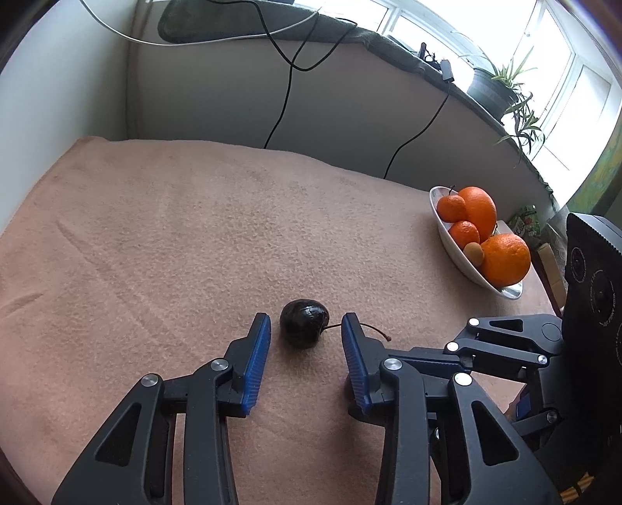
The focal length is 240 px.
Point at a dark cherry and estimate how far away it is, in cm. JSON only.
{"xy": [304, 323], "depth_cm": 12.1}
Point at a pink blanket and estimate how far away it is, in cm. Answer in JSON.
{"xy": [187, 233], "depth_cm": 14.9}
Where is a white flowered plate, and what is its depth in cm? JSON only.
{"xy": [459, 256], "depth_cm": 20.3}
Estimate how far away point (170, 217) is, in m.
0.152
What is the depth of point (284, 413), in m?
0.102
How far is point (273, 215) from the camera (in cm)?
18.5
